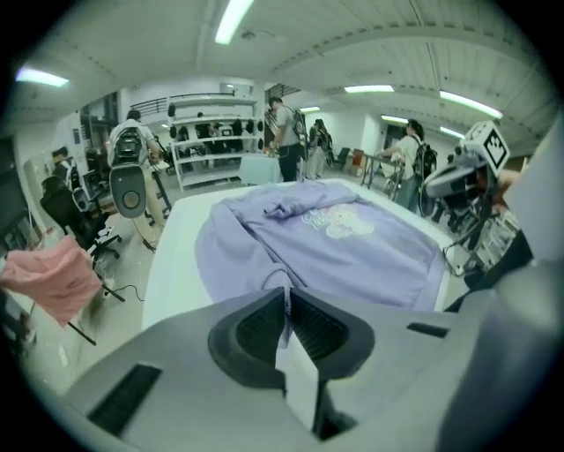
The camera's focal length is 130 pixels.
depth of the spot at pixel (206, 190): 2517 mm
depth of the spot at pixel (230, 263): 200 mm
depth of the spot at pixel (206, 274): 180 mm
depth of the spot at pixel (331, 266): 211 mm
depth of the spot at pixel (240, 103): 2397 mm
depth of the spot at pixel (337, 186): 510 mm
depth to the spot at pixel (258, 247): 207 mm
